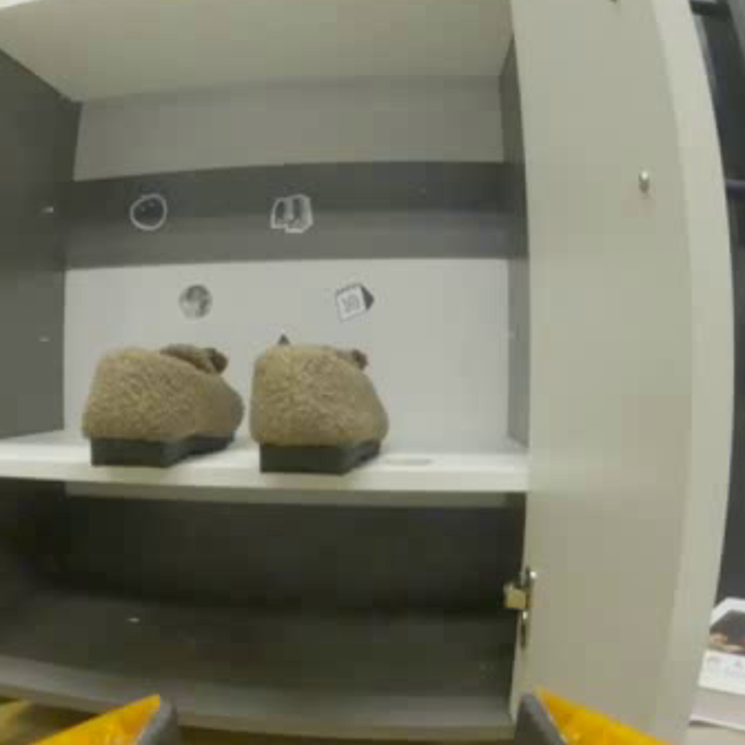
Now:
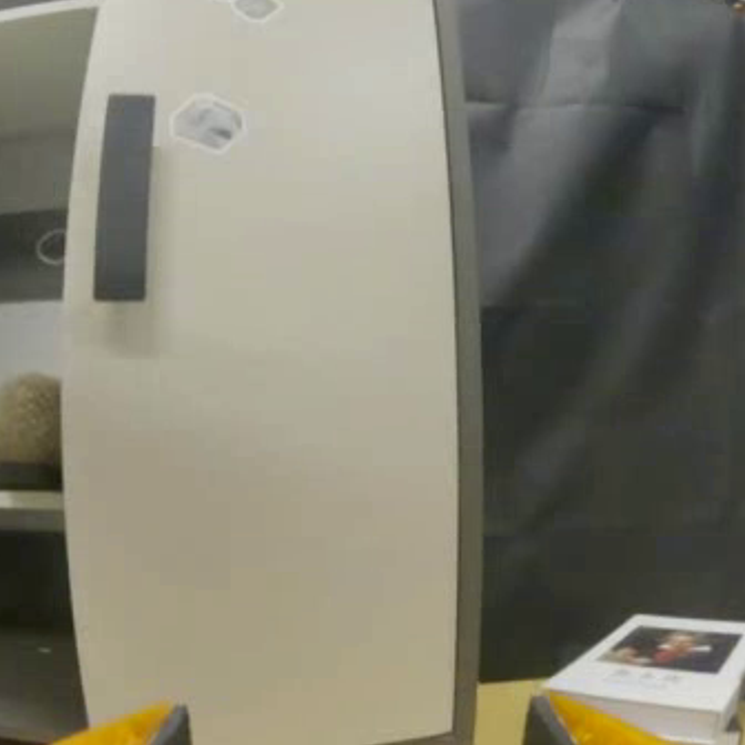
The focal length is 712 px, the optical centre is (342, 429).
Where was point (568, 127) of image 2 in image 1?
hidden
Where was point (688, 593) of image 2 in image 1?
out of view
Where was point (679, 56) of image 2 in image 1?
out of view
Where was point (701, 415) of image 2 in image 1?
out of view
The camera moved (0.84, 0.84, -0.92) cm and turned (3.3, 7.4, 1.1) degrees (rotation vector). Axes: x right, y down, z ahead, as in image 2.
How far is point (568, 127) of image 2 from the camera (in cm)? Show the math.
Match in image 1: hidden, so can't triangulate
Estimated depth ≈ 99.7 cm
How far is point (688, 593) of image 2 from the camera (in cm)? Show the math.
Match in image 1: out of view, so can't triangulate
Estimated depth ≈ 104.0 cm
